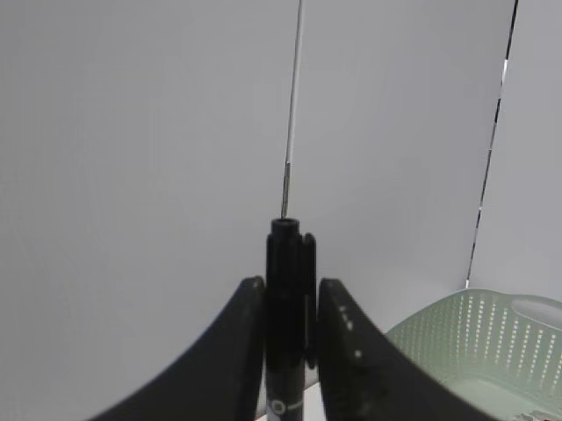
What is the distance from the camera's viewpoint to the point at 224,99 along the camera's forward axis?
28.4 cm

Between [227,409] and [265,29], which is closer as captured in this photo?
[227,409]

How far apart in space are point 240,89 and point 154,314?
0.515ft

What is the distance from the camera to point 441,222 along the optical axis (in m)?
0.536

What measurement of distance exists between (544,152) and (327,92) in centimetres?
35.3

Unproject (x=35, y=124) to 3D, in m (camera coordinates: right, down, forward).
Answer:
(-0.121, -0.035, 0.215)

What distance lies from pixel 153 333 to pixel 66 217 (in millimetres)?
98

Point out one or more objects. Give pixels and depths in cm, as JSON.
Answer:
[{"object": "black pen", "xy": [287, 325], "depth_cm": 10.8}]

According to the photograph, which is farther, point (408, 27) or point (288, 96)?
point (408, 27)

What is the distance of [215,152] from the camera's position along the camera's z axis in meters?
0.288

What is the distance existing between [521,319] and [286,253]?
14.91 inches

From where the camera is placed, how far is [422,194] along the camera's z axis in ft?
1.601

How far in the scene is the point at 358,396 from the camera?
0.218 feet

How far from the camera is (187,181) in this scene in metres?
0.278

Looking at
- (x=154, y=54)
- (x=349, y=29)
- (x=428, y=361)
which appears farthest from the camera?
(x=428, y=361)

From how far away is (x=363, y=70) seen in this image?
0.372 metres

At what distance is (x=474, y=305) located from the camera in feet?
1.368

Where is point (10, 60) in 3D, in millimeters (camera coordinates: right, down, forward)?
(-127, -63, 204)
